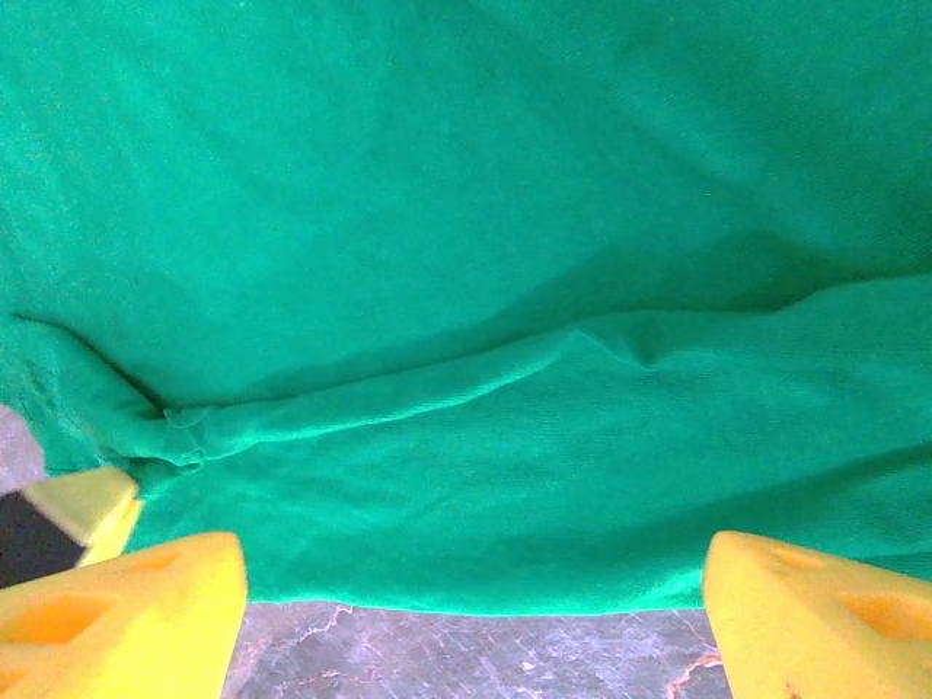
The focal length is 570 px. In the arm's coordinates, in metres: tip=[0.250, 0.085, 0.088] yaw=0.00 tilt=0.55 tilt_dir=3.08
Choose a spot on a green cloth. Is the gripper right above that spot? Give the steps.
Green cloth: at (474, 305)
Where the gripper would land: (614, 387)
Gap right in the image: about -0.041 m
Gap up in the image: about 0.015 m
Image right, in the arm's axes = (cos(yaw), sin(yaw)) = (cos(0.00), sin(0.00)) = (1.000, 0.000)
Image up, in the arm's axes = (-sin(yaw), cos(yaw)) = (0.000, 1.000)
Move = gap right * image right + gap up * image up = -0.041 * (1.000, 0.000) + 0.015 * (0.000, 1.000) = (-0.041, 0.015) m
Target = tip + move = (0.250, 0.085) + (-0.041, 0.015) = (0.209, 0.100) m
Length of the move = sqrt((-0.041)^2 + 0.015^2) = 0.044 m
Lined up (within 0.02 m)? 0.044 >= 0.02, so no
